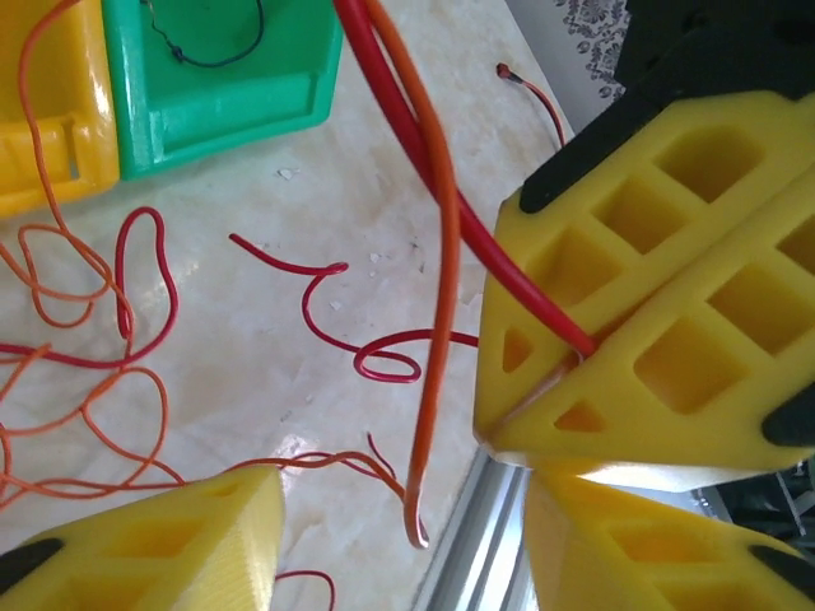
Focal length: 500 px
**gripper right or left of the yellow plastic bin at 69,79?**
Right

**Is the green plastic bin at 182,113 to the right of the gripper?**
No

